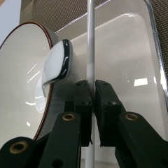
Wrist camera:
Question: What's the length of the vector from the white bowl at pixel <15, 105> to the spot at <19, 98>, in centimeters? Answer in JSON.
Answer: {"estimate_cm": 0.9}

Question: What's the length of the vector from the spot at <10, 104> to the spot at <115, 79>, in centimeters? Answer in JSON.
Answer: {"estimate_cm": 11.8}

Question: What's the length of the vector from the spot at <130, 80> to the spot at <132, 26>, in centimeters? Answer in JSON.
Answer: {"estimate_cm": 4.9}

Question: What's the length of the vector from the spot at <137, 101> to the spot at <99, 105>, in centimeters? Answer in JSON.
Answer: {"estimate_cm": 5.4}

